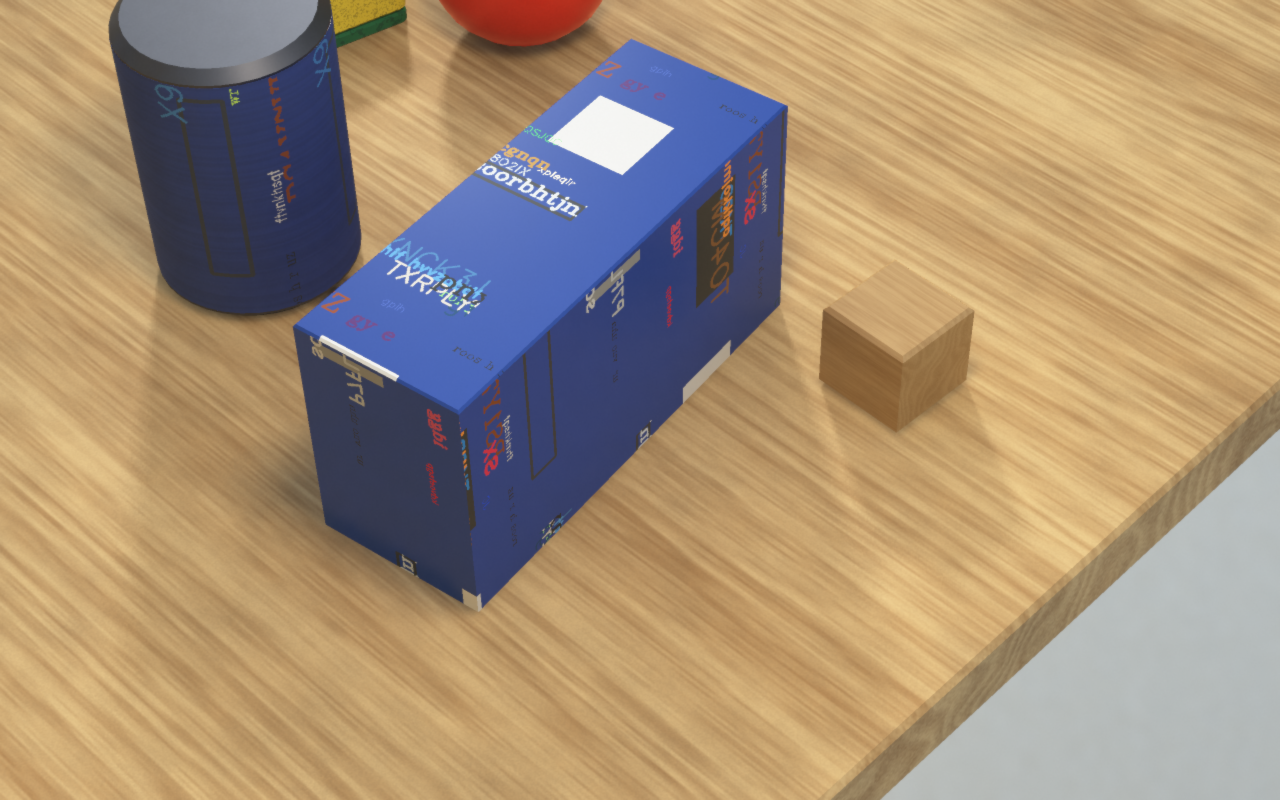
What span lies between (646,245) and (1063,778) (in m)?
1.011

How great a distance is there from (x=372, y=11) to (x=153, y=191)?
0.561 ft

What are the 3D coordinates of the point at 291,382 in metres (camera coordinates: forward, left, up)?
(0.813, 0.121, 0.006)

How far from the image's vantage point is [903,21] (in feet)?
3.125

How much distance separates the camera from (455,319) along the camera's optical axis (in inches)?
27.64

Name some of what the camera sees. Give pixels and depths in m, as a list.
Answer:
- box [545,319]: 0.701 m

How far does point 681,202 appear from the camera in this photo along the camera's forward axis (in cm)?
73.8

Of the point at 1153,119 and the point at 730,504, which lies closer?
the point at 730,504

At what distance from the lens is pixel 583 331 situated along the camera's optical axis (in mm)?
718

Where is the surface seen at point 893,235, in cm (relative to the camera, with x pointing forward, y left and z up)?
(86.2, -9.3, 6.0)

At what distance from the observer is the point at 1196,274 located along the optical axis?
33.27 inches

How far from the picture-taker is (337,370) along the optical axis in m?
0.702

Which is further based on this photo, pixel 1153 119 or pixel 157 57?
pixel 1153 119

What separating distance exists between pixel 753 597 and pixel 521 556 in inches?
2.95

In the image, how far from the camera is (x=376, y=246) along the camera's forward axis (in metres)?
0.862

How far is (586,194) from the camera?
2.431 ft

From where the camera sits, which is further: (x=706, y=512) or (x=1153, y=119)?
(x=1153, y=119)

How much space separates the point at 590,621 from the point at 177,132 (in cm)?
21.2
